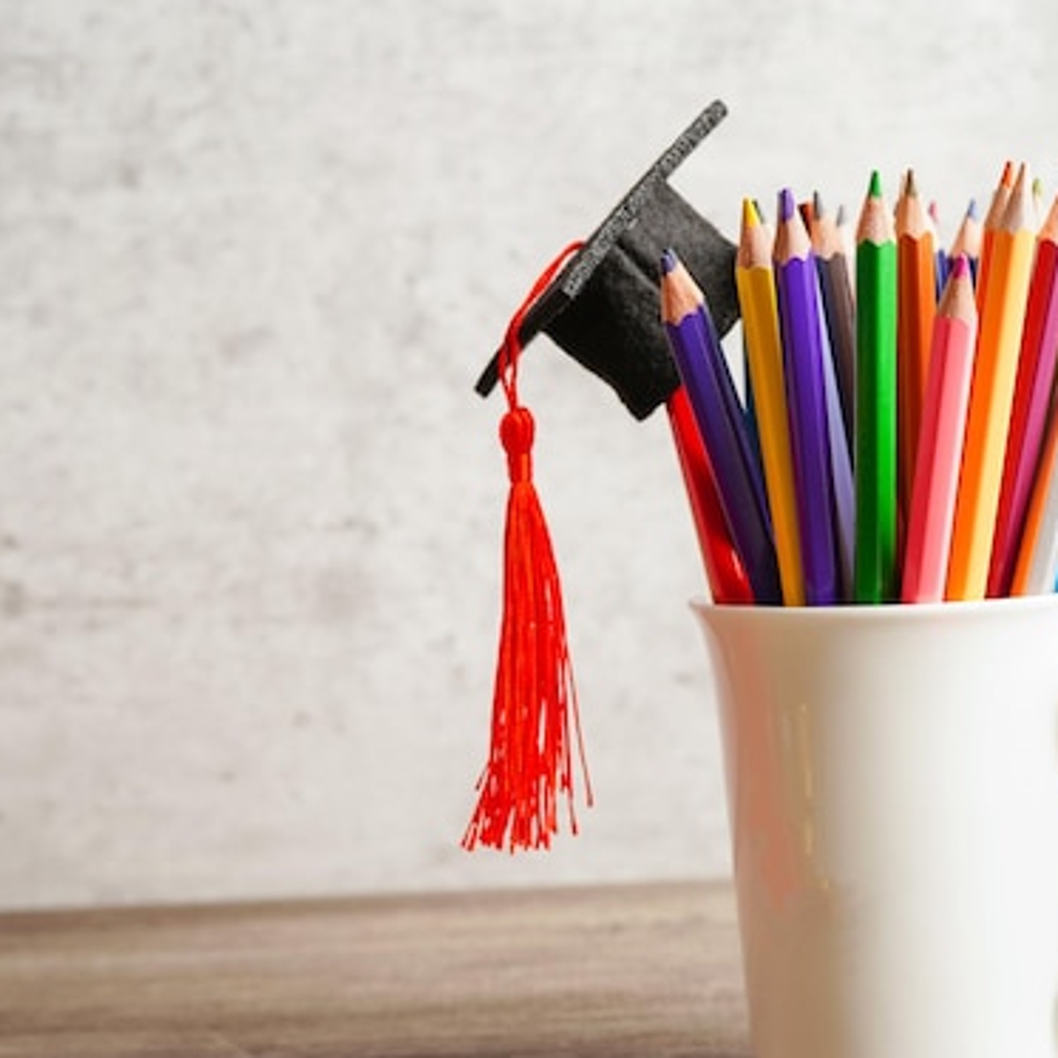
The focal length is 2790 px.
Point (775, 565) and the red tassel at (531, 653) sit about 5.5 centimetres from each other.
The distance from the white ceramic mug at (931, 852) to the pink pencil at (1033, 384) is 9.3 centimetres.
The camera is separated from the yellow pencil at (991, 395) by 53.0 centimetres.
